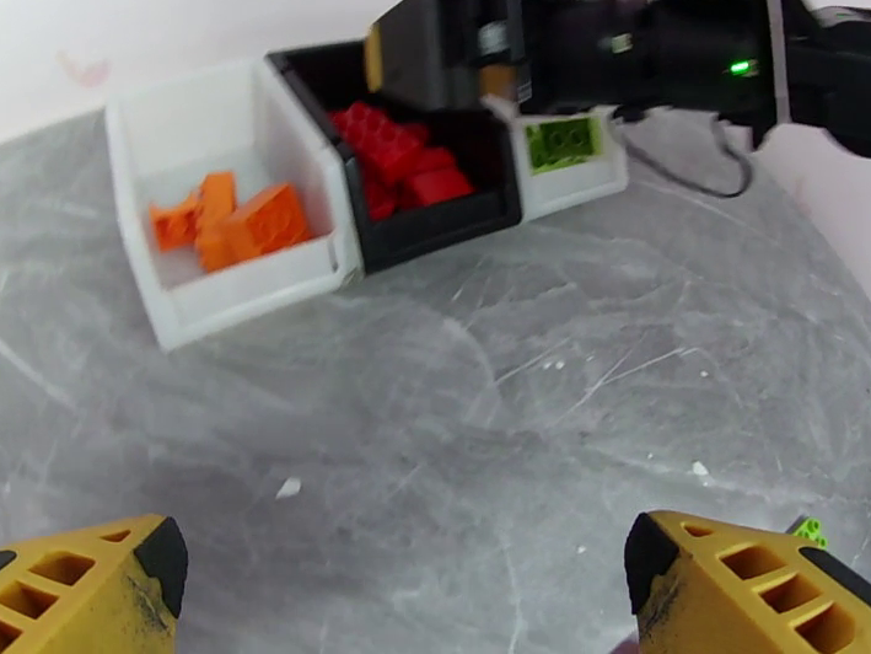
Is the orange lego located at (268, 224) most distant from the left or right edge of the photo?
Right
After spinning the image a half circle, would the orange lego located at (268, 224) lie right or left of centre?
Right
